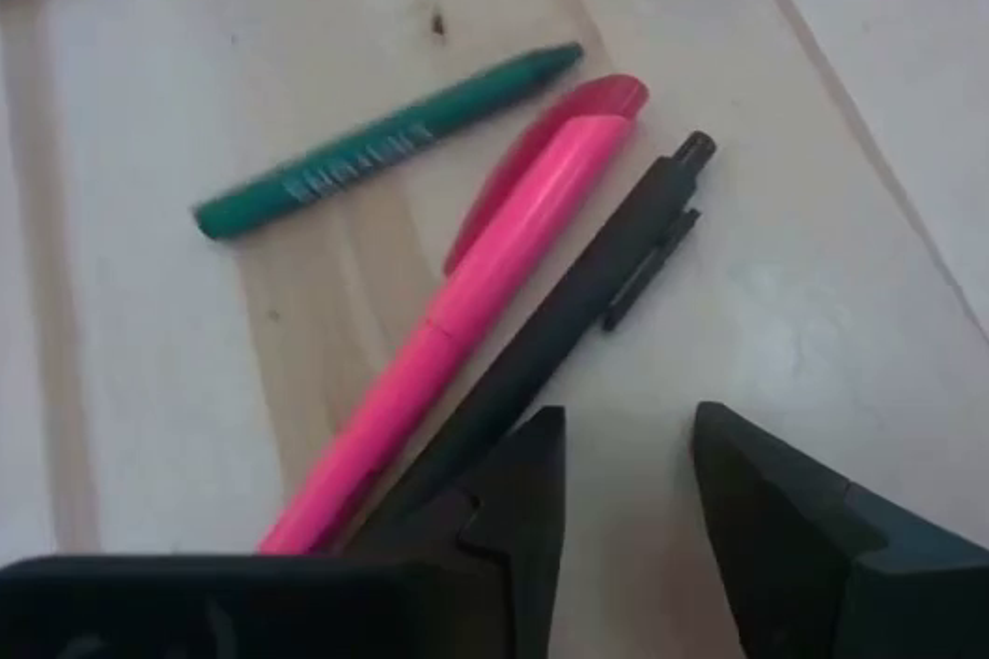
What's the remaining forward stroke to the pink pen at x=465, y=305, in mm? 10 mm ahead.
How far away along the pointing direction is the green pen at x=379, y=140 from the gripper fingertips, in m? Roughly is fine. That'd be 0.04 m.
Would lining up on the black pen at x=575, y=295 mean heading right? no
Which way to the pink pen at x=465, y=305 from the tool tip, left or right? Looks like left.
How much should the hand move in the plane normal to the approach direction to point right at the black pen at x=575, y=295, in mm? It's 11 mm left and 21 mm up.
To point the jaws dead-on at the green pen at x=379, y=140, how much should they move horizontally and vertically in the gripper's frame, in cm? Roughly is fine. Move 5 cm left and 5 cm up.
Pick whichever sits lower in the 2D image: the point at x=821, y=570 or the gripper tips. The point at x=821, y=570 is lower in the 2D image.
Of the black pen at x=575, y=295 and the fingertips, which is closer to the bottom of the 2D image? The fingertips are closer to the bottom edge than the black pen at x=575, y=295.
